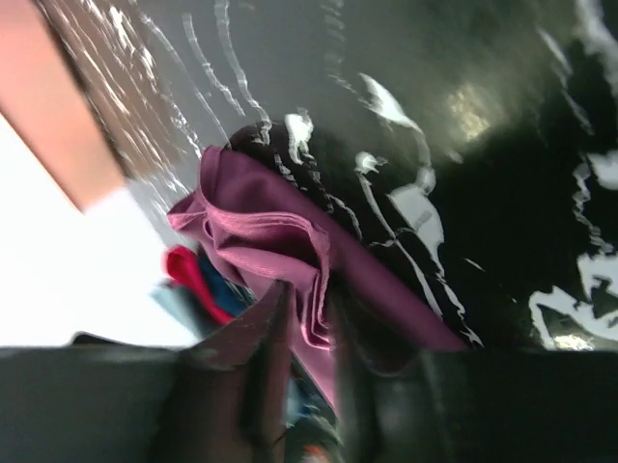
The small red cloth at [188, 275] appears at a camera distance of 40.0 cm.
From the lens, the napkin at [261, 227] is about 14.0 cm away.
From the lens, pixel [472, 72] is about 6.7 cm away.
Along the camera's viewing axis, pixel [368, 219] is 12.0 cm out.
Comparing pixel [494, 324] with pixel [564, 238], the nearer to the camera is pixel [564, 238].
Looking through the camera, pixel [514, 133] is about 6.7 cm away.
Of pixel [378, 262] and pixel [351, 341], the camera is closer to pixel [351, 341].
